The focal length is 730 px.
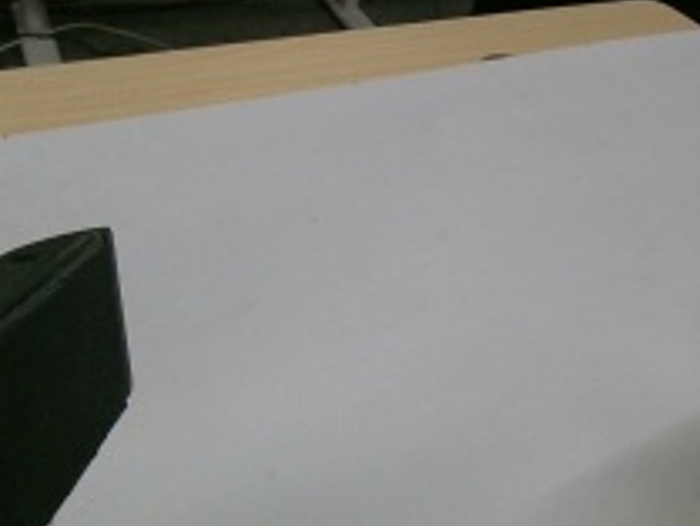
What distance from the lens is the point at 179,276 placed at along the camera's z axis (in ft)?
1.08

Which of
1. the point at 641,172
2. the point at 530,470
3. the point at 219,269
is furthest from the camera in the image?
the point at 641,172

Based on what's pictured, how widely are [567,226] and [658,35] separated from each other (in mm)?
286

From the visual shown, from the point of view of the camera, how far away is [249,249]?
13.58 inches

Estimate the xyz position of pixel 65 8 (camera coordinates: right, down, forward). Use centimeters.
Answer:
(-66.0, -59.7, 176.5)

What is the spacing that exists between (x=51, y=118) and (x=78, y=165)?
7.6cm

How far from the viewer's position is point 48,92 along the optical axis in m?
0.45

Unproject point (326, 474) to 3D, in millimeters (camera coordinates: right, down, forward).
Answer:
(-8, 76, 267)

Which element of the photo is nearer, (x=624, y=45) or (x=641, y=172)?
(x=641, y=172)

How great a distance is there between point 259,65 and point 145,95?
82 mm

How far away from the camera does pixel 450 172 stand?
1.325 feet

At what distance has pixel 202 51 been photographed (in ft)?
1.67

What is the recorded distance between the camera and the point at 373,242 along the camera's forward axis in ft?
1.17

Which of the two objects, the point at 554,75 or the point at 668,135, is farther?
the point at 554,75

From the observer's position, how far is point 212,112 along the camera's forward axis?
42.1 cm

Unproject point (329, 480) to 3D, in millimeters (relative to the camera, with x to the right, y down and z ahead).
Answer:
(-6, 78, 265)

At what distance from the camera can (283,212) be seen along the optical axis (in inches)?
14.42

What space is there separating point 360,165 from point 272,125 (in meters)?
0.06

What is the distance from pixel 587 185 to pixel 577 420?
0.546 feet

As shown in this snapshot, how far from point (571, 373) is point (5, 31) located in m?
1.67

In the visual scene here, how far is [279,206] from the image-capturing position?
0.37 metres

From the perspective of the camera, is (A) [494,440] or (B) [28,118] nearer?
(A) [494,440]

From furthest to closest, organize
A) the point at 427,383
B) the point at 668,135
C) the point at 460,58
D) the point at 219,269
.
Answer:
1. the point at 460,58
2. the point at 668,135
3. the point at 219,269
4. the point at 427,383
